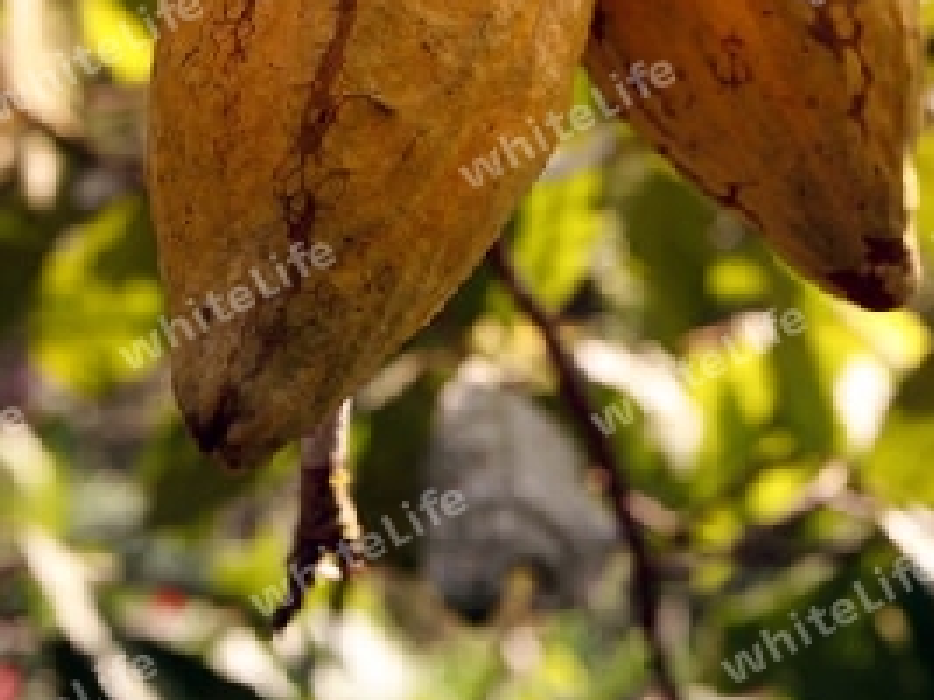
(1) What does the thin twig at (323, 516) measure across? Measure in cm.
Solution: 1.4 cm
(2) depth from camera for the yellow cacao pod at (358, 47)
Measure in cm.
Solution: 62.5 cm
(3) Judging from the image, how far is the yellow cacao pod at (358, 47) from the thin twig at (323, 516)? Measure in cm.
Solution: 10.9 cm
